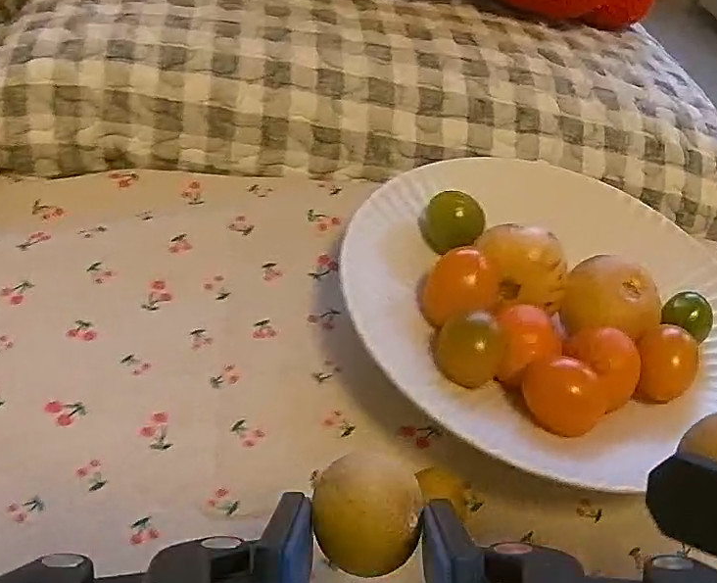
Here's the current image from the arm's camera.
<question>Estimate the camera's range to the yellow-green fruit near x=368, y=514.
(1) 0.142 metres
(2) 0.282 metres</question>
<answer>1</answer>
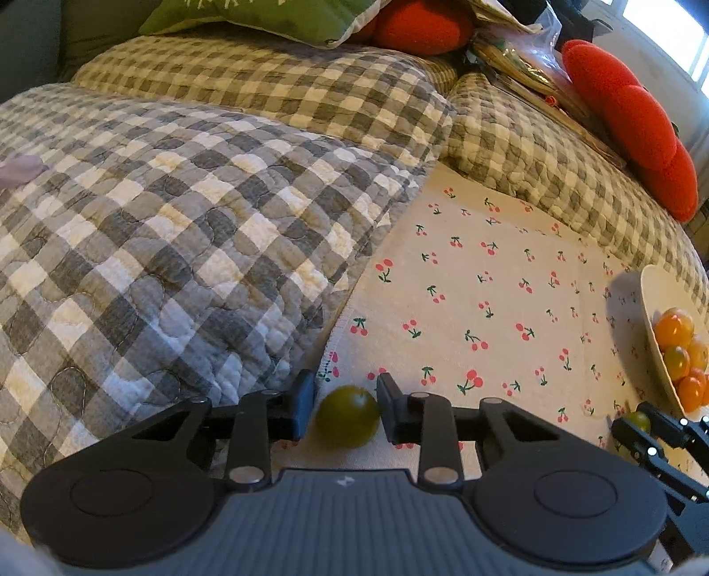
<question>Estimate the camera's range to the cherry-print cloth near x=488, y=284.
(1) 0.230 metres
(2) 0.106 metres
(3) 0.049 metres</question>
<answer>1</answer>
